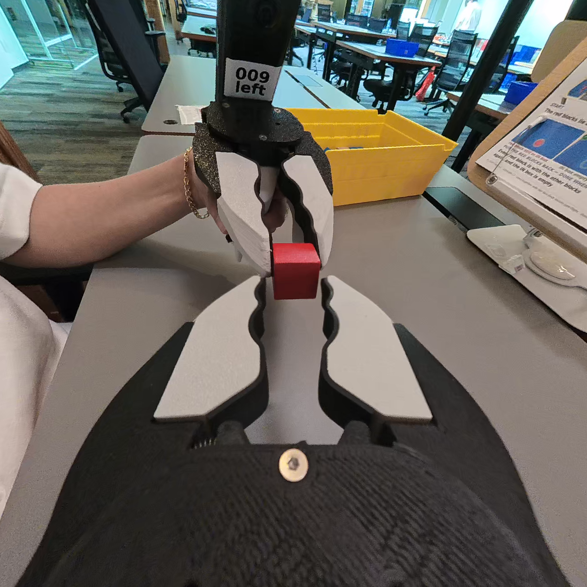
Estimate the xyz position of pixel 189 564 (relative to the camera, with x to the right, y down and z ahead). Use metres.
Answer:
(-0.016, 0.042, 0.038)

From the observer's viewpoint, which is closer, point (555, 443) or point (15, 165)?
point (555, 443)

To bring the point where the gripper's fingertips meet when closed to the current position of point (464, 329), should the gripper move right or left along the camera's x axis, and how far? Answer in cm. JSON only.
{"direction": "right", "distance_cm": 20.9}

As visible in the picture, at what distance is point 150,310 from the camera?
0.886 feet

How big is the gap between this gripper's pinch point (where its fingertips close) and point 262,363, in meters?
0.074

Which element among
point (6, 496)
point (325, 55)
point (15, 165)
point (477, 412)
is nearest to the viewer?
point (477, 412)

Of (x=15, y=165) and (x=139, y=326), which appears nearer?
(x=139, y=326)

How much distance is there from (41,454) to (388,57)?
138.60 inches

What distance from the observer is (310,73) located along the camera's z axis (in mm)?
1362

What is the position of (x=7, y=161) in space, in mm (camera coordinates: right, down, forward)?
(-702, -325, 605)

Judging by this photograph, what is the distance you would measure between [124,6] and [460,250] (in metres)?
1.318

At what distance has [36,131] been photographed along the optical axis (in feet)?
7.286

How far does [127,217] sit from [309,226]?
9.28 inches

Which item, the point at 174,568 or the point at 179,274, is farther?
the point at 179,274

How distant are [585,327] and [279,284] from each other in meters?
0.429

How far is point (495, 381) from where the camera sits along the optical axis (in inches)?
10.25

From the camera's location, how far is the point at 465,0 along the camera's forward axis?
4474mm

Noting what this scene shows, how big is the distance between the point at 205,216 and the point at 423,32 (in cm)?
427.5

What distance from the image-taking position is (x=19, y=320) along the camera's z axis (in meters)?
0.237

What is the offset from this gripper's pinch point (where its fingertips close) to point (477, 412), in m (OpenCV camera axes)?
(0.047, 0.038, -0.081)

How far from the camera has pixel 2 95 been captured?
8.864ft

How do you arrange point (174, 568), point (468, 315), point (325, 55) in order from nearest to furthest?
1. point (174, 568)
2. point (468, 315)
3. point (325, 55)

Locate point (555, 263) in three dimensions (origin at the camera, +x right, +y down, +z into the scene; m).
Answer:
(0.419, -0.048, 0.394)

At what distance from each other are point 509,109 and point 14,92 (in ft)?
15.790

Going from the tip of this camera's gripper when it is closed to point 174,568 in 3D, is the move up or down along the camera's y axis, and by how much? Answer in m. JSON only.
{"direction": "down", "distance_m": 0.050}

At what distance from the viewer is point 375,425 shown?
6.3cm

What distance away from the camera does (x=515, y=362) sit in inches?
10.96
